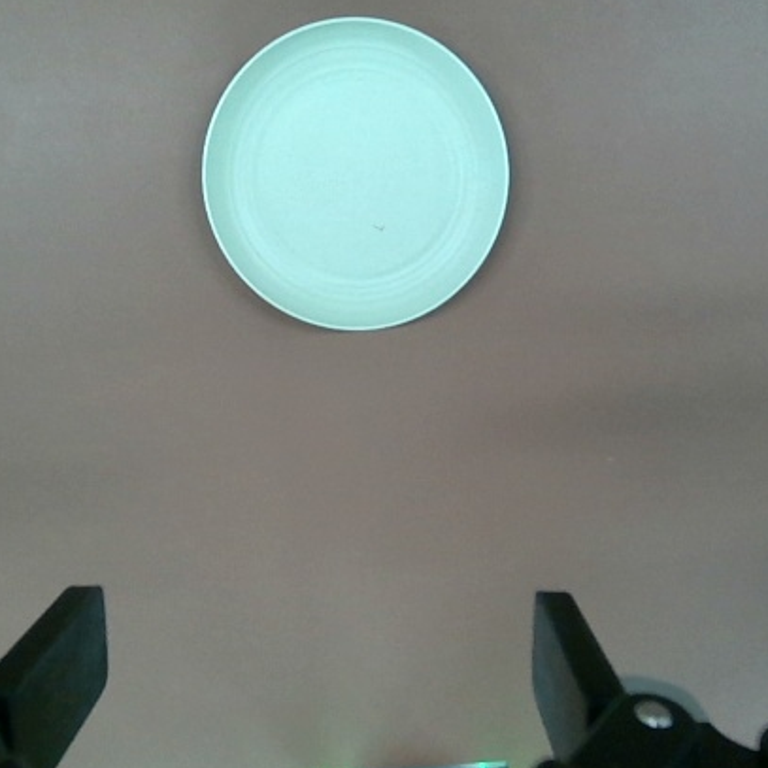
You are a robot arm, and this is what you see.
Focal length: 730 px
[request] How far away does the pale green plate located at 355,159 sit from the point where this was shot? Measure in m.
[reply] About 0.553 m from the camera.
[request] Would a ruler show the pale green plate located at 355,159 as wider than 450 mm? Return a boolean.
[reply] false
